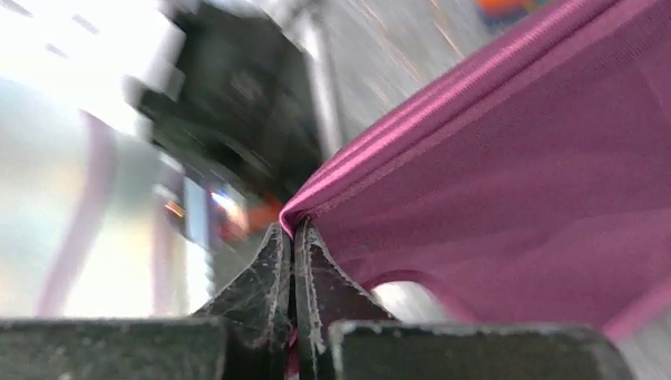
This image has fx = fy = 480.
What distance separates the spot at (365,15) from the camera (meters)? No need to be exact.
0.37 meters
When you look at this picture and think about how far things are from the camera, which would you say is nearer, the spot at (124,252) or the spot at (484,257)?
The spot at (484,257)
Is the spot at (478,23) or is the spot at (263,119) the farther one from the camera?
The spot at (478,23)
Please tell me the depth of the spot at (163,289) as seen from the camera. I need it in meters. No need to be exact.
0.35 meters
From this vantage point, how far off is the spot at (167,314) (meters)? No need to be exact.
0.34 meters
